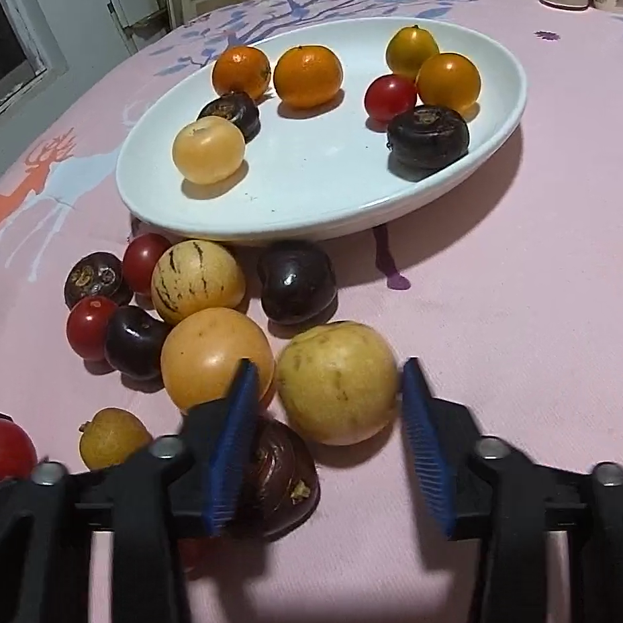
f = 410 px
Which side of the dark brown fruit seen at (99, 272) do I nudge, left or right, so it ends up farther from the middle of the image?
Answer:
right
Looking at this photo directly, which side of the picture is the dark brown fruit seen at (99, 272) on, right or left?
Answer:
left
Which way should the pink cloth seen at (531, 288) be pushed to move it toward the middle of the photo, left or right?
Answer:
left
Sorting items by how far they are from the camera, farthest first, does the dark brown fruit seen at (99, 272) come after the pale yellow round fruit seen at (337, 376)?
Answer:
no
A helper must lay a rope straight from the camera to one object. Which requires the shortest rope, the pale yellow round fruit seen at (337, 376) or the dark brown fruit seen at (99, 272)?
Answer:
the pale yellow round fruit
